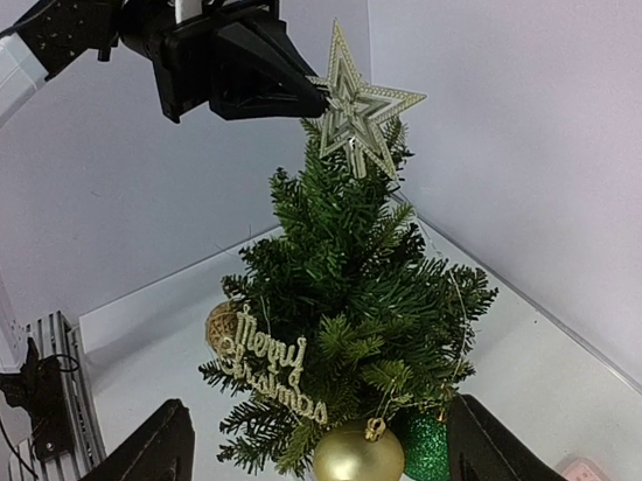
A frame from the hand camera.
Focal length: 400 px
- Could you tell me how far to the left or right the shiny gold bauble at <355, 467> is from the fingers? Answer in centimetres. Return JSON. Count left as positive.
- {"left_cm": -2}
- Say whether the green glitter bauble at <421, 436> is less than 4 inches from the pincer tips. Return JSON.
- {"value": false}
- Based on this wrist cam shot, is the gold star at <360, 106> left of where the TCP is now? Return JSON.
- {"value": false}
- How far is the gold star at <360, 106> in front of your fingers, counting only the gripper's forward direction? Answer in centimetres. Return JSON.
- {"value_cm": 15}
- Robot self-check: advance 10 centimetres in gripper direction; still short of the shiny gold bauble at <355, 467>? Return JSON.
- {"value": false}
